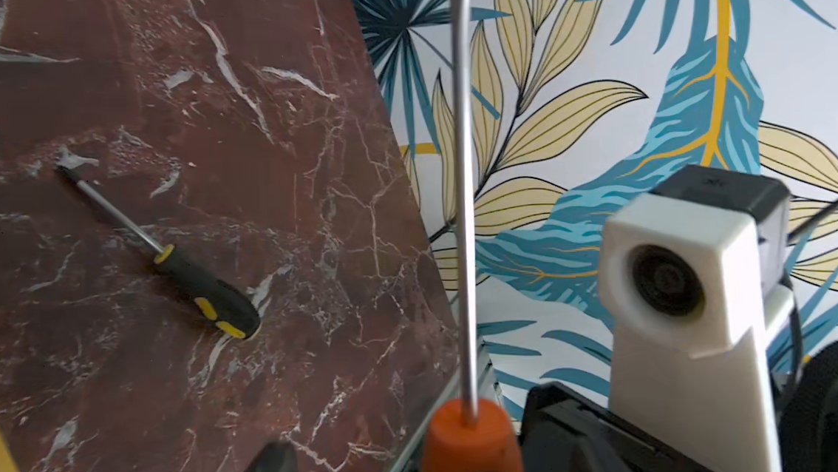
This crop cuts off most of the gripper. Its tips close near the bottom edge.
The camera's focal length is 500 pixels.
how far left or right do the fingers have to go to be in line with the screwdriver near [224, 304]
Give it in centimetres.
14.0 cm to the left
Estimate how much forward motion is left before the fingertips come level with the screwdriver near [224, 304]. Give it in centimetres.
20.1 cm
